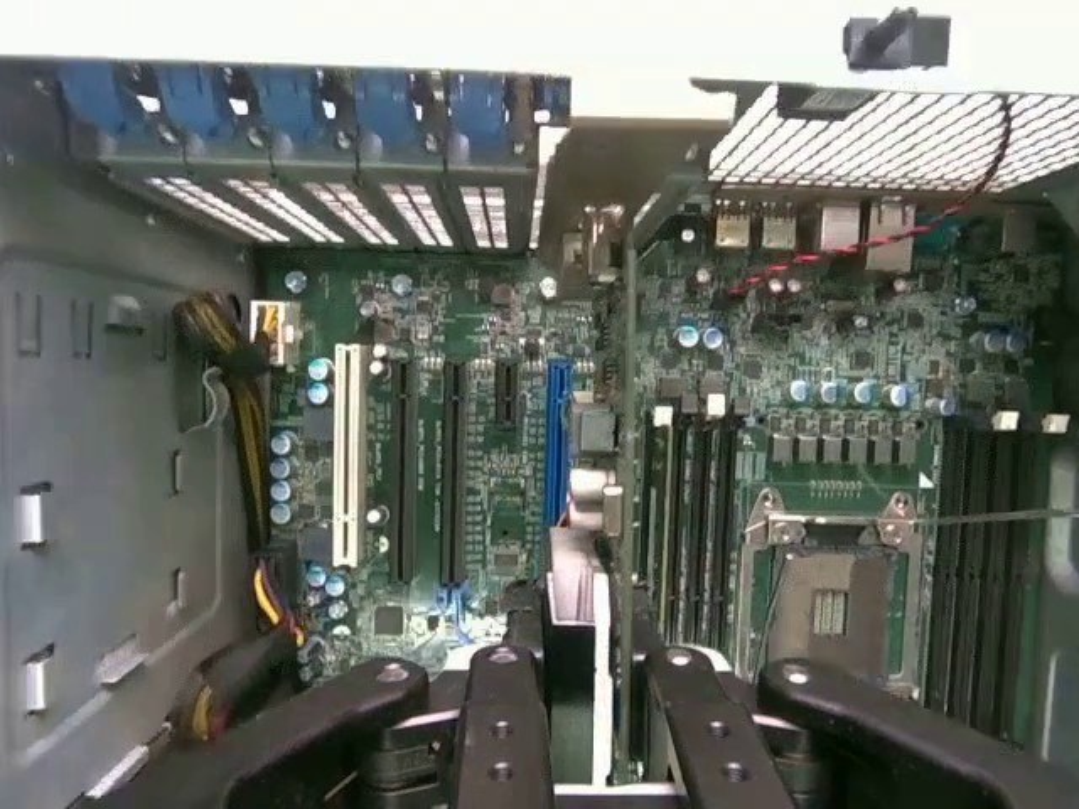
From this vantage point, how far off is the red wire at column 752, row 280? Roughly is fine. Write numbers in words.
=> two hundred forty-one millimetres
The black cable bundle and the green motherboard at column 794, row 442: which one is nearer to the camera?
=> the black cable bundle
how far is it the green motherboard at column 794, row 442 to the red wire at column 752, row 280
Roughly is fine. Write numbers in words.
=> seventy-one millimetres
